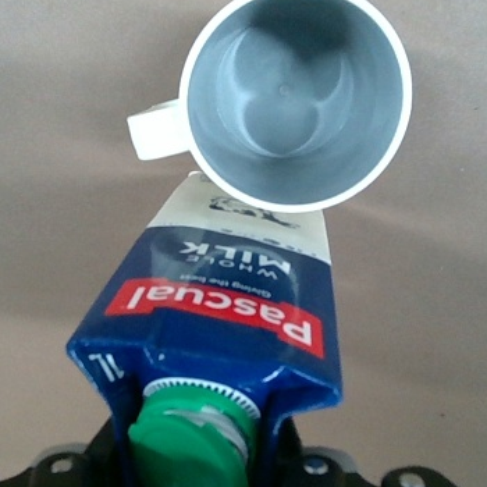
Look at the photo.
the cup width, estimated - 3.1 in.
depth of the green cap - 4.6 in.
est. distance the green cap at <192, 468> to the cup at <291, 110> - 8.0 in.
